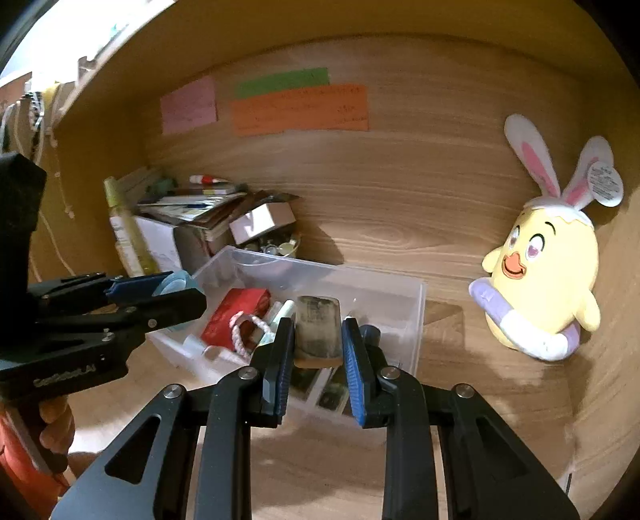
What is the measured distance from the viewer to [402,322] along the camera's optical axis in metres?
0.276

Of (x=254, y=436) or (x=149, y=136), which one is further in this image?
(x=149, y=136)

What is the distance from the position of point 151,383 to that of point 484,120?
523 millimetres

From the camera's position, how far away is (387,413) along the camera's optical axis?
65 mm

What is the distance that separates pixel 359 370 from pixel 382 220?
293mm

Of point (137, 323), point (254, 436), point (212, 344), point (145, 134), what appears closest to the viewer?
point (137, 323)

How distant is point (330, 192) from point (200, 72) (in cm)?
31.1

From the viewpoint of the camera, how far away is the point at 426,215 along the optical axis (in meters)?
0.315

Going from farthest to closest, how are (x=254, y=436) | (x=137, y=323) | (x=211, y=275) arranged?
1. (x=211, y=275)
2. (x=254, y=436)
3. (x=137, y=323)

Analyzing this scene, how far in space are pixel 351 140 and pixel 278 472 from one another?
0.380 meters

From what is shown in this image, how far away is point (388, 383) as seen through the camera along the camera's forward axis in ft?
0.242

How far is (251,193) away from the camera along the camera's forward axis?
0.394 m

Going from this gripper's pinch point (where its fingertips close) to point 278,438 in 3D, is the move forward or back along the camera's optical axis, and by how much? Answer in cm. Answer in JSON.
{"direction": "forward", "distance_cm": 5.9}

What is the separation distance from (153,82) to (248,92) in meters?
0.231

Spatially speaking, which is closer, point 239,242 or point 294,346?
point 294,346

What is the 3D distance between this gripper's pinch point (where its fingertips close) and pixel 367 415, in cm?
6.6

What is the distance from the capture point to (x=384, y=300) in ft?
0.886

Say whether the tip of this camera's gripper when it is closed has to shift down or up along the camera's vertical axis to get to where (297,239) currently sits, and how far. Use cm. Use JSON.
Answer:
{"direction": "up", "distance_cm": 7.4}

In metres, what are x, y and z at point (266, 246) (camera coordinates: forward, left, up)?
(0.348, 0.069, 0.028)

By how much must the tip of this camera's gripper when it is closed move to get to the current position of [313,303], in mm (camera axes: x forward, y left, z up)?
(3, 2, 16)

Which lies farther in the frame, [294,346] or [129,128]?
[129,128]

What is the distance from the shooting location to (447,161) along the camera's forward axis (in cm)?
26.2

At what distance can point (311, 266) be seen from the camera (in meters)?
0.283

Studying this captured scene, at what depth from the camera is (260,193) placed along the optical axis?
0.349 meters

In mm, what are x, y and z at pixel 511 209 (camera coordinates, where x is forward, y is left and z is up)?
(254, -271, 77)

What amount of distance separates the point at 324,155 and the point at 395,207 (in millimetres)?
122

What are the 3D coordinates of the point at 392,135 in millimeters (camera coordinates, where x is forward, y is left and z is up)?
(271, -98, 164)
